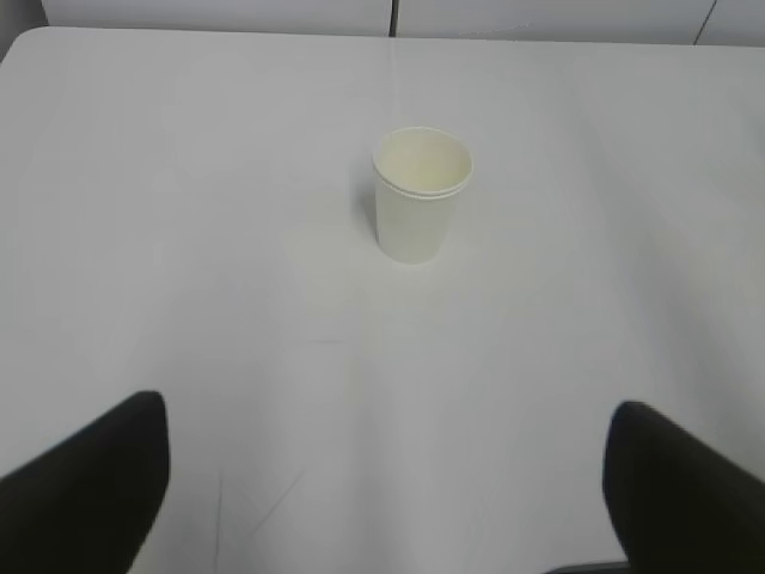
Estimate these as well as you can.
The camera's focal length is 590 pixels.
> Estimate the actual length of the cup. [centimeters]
9.7
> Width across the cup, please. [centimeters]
5.8
